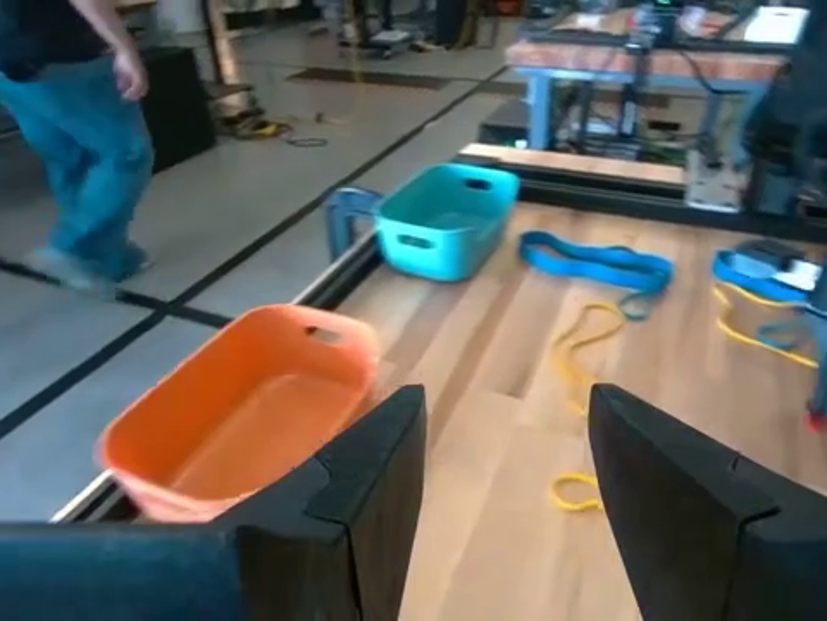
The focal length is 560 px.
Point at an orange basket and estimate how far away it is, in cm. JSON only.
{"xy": [266, 394], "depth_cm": 39.2}
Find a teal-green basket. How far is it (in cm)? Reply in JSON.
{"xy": [466, 204], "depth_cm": 61.8}
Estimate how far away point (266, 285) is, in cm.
214.0
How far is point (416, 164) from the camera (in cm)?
319.5
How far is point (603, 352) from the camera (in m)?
0.438
